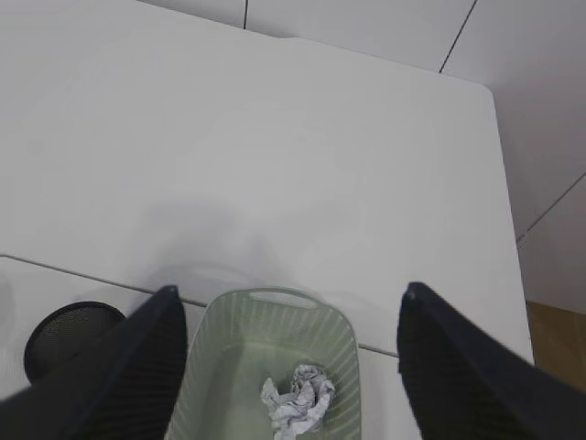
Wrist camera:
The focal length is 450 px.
Question: To push the pen holder seen at (64,335) aside, should the gripper travel along the right or left part of the frame?
(1) left (2) right
Answer: 1

Question: Would panning the wrist camera slightly right bring the pen holder seen at (64,335) nearer the image centre?
(1) no (2) yes
Answer: 1

